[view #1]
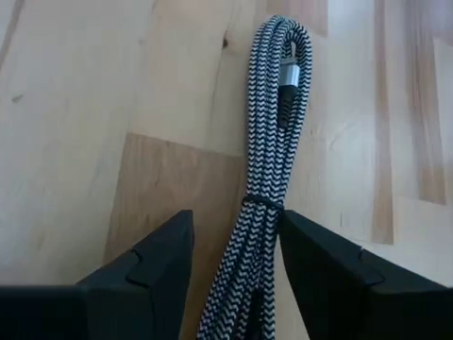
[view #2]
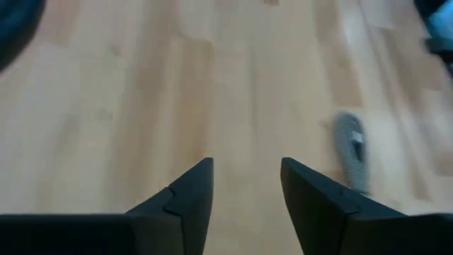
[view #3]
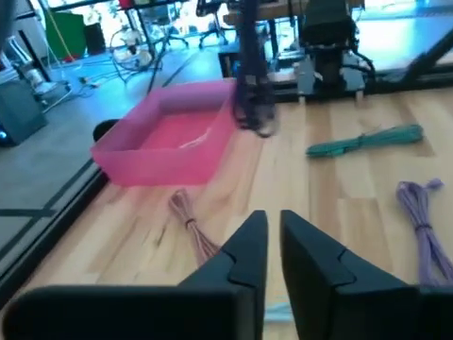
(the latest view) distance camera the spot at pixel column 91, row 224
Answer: Estimated at 438 millimetres.
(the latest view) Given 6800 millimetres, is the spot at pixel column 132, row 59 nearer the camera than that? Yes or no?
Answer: Yes.
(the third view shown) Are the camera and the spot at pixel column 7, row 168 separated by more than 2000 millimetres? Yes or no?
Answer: Yes.
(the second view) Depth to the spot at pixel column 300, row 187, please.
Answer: Around 84 millimetres.
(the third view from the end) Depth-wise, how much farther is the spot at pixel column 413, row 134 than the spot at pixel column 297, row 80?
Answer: The spot at pixel column 413, row 134 sits 45 millimetres further back.
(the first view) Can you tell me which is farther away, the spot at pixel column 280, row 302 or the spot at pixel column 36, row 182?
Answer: The farther one is the spot at pixel column 280, row 302.
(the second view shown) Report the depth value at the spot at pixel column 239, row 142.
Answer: The camera is 221 millimetres from the spot at pixel column 239, row 142.
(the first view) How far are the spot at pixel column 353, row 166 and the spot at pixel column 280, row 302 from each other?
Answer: It comes to 71 millimetres.
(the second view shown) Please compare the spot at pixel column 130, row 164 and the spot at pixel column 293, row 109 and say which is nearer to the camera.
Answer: The spot at pixel column 130, row 164 sits closer.
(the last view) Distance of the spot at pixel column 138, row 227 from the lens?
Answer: Close to 408 millimetres.
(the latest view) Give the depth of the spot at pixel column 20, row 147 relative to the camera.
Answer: It's 3046 millimetres away.
